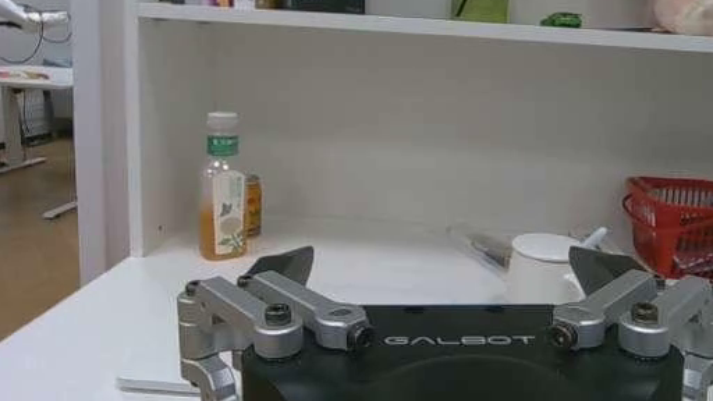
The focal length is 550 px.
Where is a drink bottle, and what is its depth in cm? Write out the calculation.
Location: (220, 191)
Edge pixels: (223, 112), (223, 259)
Size in pixels = 259 - 112 = 147 px
True size ~ 19.7 cm
Distance = focal length * true size / size in pixels = 550 * 19.7 / 147 = 73.7 cm
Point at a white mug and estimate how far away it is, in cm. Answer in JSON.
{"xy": [541, 268], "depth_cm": 57.5}
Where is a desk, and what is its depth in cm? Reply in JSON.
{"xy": [447, 268], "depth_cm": 76.4}
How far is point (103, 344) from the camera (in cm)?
52.3
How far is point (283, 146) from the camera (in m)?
0.93
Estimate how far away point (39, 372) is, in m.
0.48
